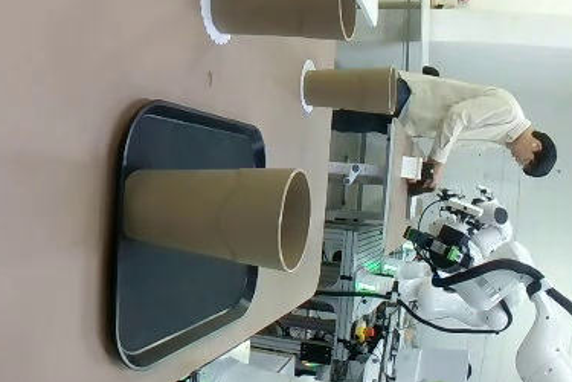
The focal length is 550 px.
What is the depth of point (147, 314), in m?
0.542
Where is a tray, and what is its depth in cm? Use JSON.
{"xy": [173, 298], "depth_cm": 59.1}
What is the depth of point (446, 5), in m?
3.782
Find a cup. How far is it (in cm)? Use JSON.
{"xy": [247, 216], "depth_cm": 42.8}
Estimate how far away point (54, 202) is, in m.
0.406
